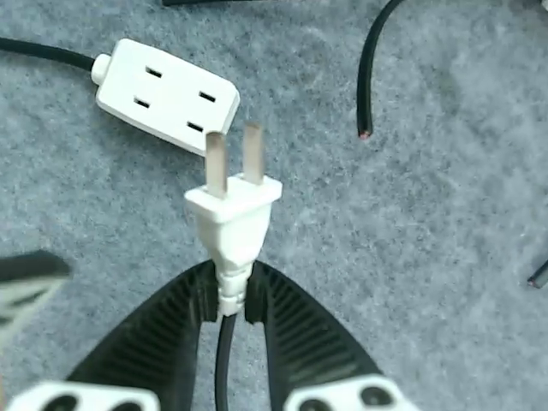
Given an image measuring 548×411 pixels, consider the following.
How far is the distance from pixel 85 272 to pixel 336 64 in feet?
0.495

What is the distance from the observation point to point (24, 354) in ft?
0.600

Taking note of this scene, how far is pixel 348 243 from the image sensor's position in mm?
184

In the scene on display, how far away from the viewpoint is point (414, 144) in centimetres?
17.9

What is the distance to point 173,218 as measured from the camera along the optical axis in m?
0.184

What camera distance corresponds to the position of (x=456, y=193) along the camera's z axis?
7.06 inches

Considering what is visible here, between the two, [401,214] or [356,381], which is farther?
[401,214]

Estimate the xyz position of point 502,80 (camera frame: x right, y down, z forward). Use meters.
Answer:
(0.104, -0.055, 0.174)

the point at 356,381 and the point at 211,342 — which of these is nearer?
the point at 356,381

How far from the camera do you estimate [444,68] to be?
17.4 centimetres

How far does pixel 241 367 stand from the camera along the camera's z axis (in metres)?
0.191

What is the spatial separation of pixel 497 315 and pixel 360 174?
0.090 metres

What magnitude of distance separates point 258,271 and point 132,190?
8.8cm

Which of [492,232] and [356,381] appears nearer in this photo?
[356,381]

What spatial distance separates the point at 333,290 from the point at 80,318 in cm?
12.1

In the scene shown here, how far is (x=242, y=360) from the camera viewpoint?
0.625 ft

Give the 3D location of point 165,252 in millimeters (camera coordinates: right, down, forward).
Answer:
(-49, 23, 186)

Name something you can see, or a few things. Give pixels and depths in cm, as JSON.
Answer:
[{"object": "white two-prong plug", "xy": [233, 210], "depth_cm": 10.5}, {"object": "white outlet block", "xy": [167, 96], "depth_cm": 15.0}]
